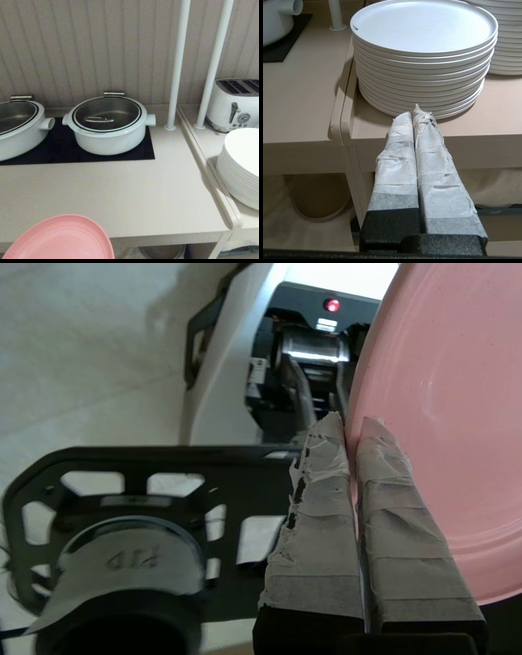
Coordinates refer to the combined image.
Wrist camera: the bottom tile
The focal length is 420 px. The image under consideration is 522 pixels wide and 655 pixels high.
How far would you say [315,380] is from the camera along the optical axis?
0.99 m

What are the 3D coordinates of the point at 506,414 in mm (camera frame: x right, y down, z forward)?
(106, -19, 166)

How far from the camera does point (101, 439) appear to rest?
4.056 ft

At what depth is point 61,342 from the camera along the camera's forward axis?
1100mm

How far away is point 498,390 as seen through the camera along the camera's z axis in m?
0.16

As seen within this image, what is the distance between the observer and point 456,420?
0.529 feet

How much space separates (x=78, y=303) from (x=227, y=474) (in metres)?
0.95

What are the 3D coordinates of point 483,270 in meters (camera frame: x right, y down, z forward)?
(0.075, -0.064, 0.130)

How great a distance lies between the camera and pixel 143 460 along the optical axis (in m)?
0.28

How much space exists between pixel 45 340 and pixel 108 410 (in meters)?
0.22

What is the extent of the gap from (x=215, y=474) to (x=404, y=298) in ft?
0.63

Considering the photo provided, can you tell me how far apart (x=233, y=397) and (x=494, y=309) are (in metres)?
0.85

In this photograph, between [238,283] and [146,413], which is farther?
[146,413]

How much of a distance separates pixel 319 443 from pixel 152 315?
3.516 feet

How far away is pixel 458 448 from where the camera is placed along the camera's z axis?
167 millimetres

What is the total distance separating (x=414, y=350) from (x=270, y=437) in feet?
3.04

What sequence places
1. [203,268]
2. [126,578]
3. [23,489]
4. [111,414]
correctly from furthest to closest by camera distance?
[111,414], [203,268], [23,489], [126,578]

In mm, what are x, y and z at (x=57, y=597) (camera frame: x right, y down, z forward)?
(-105, 73, 231)

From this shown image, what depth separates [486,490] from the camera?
0.18m

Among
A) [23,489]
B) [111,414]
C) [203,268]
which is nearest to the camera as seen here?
[23,489]

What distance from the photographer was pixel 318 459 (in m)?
0.12

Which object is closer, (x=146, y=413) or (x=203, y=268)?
(x=203, y=268)

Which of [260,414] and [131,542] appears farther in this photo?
[260,414]
